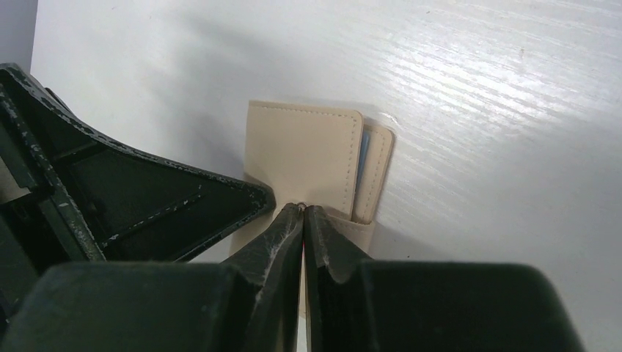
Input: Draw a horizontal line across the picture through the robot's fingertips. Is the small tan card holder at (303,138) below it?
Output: no
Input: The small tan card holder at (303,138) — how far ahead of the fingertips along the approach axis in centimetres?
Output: approx. 3.7 centimeters
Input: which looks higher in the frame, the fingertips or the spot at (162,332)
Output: the fingertips
